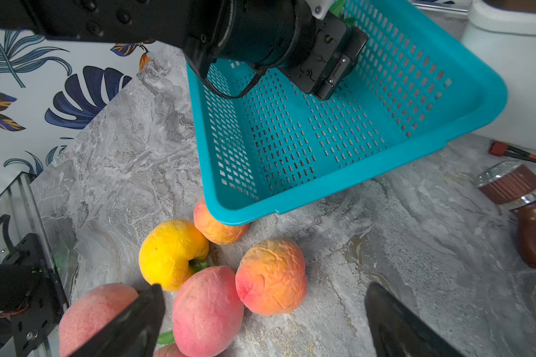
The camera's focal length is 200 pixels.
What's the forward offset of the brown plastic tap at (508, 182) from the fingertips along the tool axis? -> 0.108 m
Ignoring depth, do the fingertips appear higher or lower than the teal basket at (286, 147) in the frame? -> lower
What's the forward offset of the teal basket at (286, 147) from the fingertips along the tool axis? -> 0.235 m
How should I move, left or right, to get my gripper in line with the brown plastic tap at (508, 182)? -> right
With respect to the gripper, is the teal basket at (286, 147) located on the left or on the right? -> right
